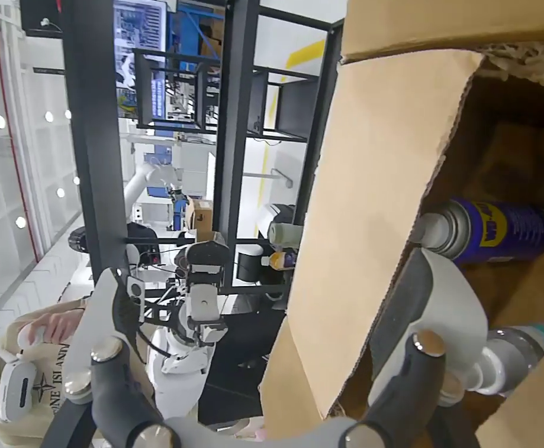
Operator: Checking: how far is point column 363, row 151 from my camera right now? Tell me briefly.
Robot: Depth: 173 millimetres.
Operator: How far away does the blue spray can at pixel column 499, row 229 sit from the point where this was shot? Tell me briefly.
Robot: Roughly 187 millimetres.
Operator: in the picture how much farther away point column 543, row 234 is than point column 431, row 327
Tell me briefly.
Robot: Approximately 123 millimetres.
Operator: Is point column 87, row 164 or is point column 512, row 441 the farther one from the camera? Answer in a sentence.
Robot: It would be point column 87, row 164.
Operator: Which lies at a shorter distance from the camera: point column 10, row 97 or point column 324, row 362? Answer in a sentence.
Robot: It looks like point column 324, row 362 is nearer.
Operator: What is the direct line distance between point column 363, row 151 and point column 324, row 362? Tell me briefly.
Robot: Around 154 millimetres, point to point.
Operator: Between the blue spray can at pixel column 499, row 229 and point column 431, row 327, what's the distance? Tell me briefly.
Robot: 159 millimetres or so.
